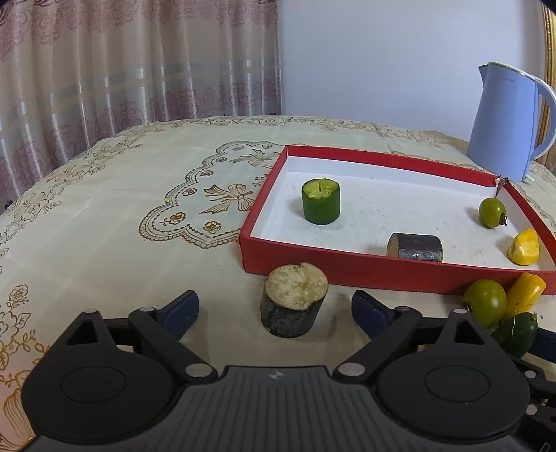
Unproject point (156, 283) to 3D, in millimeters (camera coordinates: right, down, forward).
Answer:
(-88, 39, 176)

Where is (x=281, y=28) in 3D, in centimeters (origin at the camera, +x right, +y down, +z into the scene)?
(2.5, -101.5, 101.3)

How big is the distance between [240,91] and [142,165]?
0.915m

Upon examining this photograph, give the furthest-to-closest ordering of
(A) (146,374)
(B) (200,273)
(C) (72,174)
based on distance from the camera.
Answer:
(C) (72,174) > (B) (200,273) > (A) (146,374)

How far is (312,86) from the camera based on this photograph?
113.0cm

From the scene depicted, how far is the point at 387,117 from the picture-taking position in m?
1.040

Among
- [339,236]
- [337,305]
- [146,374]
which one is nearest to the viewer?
[146,374]

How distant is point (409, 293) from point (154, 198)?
27.7cm

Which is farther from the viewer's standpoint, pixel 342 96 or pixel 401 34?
pixel 342 96

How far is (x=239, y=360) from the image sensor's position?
12.9cm

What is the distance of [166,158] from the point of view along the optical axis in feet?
1.274

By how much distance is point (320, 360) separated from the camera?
0.129 meters

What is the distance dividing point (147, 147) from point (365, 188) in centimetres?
40.2

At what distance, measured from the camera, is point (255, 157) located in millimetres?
369

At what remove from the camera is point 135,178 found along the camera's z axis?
329 mm

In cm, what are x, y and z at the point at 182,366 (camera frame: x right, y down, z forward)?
(-2.6, 3.7, 6.2)

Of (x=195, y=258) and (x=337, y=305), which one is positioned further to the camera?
(x=195, y=258)

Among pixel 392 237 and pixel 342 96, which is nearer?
pixel 392 237

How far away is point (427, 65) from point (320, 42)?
19.97 inches

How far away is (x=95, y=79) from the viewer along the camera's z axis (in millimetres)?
584

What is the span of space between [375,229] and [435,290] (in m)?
0.082

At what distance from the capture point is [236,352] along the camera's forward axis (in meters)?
0.134
